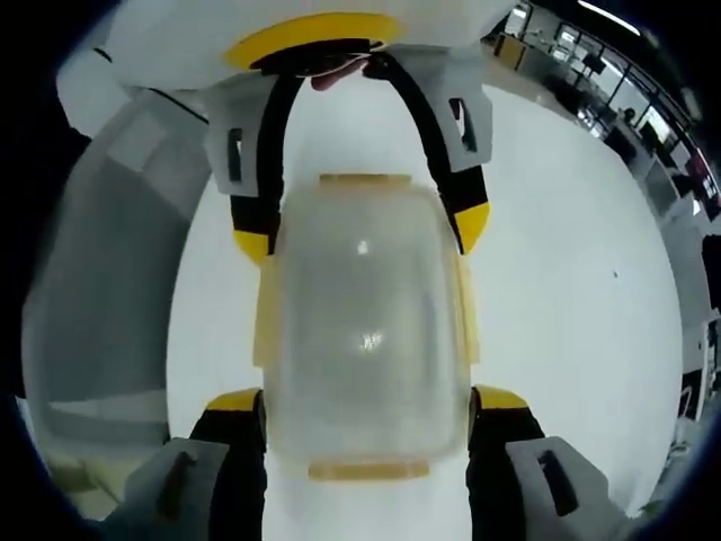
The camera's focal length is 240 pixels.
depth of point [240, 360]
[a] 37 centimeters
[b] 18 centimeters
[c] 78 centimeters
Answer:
b
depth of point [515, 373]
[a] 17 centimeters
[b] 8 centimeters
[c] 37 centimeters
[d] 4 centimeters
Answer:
a
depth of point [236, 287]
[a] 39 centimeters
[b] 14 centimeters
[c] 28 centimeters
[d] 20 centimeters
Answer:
d
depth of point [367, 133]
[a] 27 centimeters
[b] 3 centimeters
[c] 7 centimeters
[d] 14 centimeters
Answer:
a
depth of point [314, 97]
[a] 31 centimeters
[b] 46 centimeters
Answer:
a
